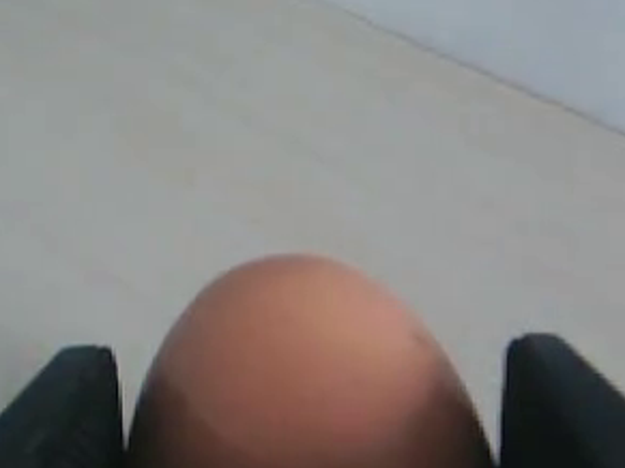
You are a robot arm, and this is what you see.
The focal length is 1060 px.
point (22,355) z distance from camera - 40.3 cm.
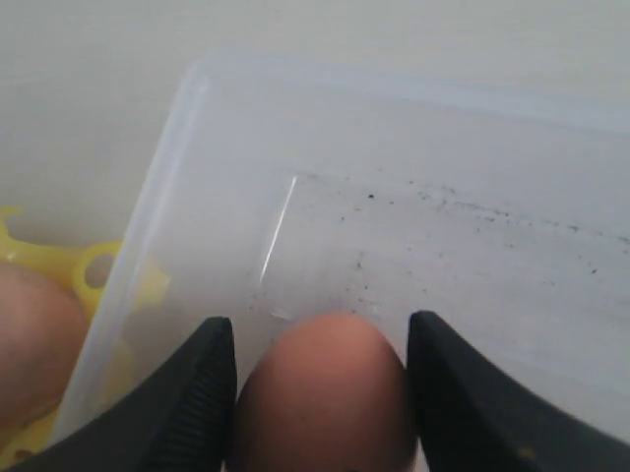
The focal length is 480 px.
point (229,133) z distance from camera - 17.0 cm.
